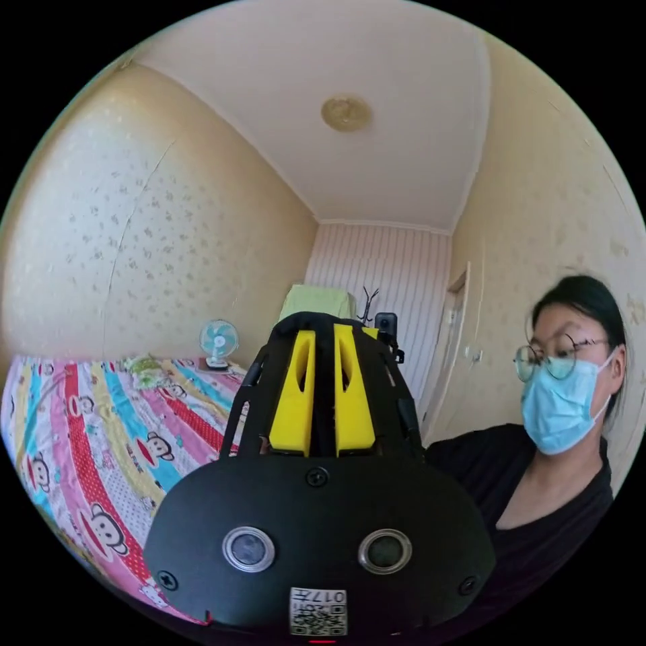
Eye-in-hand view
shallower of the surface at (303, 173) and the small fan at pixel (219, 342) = The small fan at pixel (219, 342).
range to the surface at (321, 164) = 1.56 m.
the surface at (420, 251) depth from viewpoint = 2.29 m.
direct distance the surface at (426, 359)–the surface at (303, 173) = 2.73 m.
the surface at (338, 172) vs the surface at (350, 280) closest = The surface at (338, 172).
